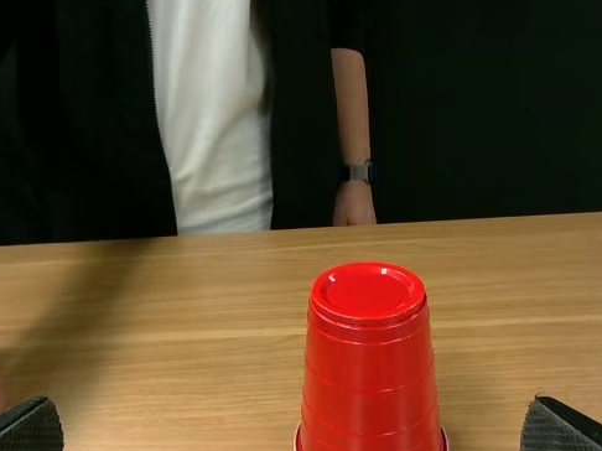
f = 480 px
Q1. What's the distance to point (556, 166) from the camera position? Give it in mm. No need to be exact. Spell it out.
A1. Eight hundred sixty-three millimetres

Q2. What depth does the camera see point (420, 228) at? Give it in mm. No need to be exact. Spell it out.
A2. Six hundred ten millimetres

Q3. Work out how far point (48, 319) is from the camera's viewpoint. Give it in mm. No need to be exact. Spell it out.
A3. Four hundred seventy-seven millimetres

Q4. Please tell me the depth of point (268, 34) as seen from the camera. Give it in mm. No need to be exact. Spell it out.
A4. Six hundred eleven millimetres

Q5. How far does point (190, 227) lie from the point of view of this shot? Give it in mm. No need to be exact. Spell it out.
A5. Six hundred seventy-five millimetres

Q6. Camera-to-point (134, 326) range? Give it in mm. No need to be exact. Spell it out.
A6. Four hundred fifty-two millimetres

